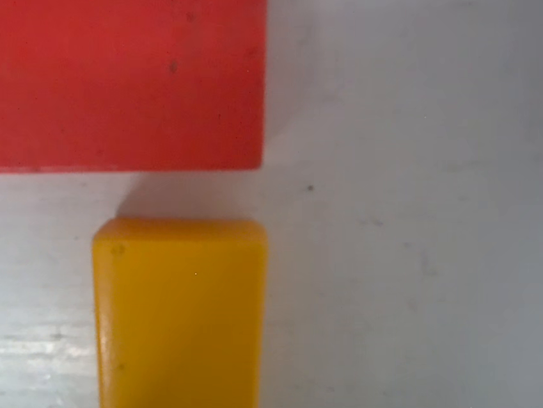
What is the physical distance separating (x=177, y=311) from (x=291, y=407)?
0.039 meters

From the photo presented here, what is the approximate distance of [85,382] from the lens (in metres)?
0.086

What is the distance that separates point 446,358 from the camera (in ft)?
0.312

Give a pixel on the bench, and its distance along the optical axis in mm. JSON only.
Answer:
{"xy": [486, 251], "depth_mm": 92}

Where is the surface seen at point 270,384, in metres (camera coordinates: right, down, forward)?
(-0.001, 0.036, 0.092)

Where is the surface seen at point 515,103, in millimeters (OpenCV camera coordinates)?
(40, -15, 87)

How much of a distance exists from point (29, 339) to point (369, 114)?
7.9 cm

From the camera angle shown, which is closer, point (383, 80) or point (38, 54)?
point (38, 54)

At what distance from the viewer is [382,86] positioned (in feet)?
0.270

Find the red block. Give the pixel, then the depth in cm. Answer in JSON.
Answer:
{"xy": [68, 59], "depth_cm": 6.0}

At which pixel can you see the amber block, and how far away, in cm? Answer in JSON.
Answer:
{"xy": [179, 331], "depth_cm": 7.0}

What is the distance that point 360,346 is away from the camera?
0.302 feet

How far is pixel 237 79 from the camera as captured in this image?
6.4 centimetres

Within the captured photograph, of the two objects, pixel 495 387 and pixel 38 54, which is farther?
pixel 495 387

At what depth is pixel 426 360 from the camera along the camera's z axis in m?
0.095

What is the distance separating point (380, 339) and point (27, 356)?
0.075 metres

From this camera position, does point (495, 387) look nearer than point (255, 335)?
No

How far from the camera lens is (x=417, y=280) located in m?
0.091

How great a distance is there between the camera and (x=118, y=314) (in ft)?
0.224
